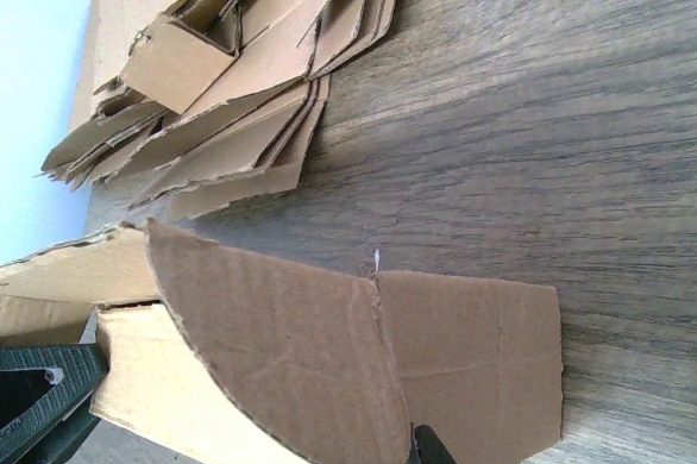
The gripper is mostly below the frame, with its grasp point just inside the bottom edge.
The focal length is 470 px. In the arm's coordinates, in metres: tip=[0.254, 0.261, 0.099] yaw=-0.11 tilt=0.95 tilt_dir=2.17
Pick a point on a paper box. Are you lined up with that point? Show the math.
Paper box: pixel (250, 357)
Going straight down, the gripper lands at: (483, 440)
Gap right in the picture ~ 0.007 m, ignoring height (the point only appears left of the landing spot because of the viewpoint)
Gap up in the picture ~ 0.017 m
Picture right, in the arm's axes = (cos(yaw), sin(yaw)) = (cos(-0.11), sin(-0.11)) = (0.994, -0.110)
Picture up, in the arm's axes = (-sin(yaw), cos(yaw)) = (0.110, 0.994)
Move = gap right * picture right + gap up * picture up = 0.007 * (0.994, -0.110) + 0.017 * (0.110, 0.994) = (0.009, 0.016) m
Goal = tip + move = (0.254, 0.261) + (0.009, 0.016) = (0.263, 0.277) m
Length of the move = sqrt(0.009**2 + 0.016**2) = 0.018 m
Lined up (within 0.02 m)? 0.018 < 0.02, so yes
